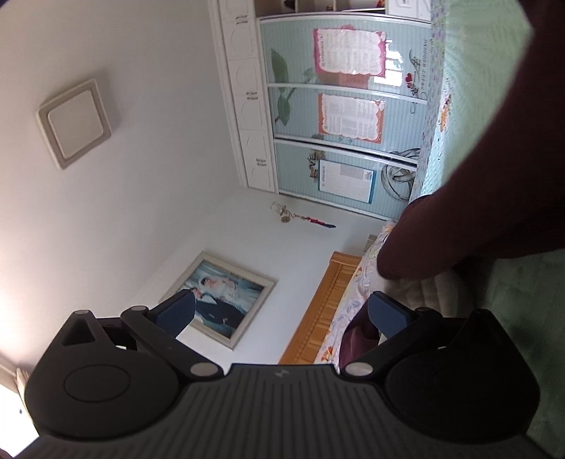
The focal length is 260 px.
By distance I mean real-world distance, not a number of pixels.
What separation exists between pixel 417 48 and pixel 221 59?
1933 mm

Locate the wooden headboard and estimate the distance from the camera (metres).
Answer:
(317, 317), 1.917 metres

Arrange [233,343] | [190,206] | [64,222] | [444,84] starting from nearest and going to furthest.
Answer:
[444,84], [64,222], [233,343], [190,206]

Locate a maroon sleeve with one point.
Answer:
(494, 176)

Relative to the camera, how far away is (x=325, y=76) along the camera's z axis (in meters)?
2.11

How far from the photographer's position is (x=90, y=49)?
1.18 m

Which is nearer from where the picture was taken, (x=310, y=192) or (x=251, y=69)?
(x=251, y=69)

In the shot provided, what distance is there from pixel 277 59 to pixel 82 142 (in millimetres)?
1875

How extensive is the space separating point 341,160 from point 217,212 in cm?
155.3

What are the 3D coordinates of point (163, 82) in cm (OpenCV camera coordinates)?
(-105.6, -130.5, 190.7)

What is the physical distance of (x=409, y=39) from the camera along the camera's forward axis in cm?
151.8

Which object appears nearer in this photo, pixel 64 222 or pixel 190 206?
pixel 64 222

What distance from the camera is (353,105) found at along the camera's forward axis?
86.06 inches

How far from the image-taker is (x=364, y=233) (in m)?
2.72

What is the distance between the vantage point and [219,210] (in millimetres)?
3115

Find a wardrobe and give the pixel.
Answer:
[346, 105]

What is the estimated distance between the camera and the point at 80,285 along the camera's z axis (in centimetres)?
172.7

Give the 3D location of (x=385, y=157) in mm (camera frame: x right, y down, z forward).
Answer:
(1006, -702, 2381)

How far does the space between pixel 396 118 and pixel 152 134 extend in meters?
2.18

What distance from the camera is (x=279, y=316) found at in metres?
2.15
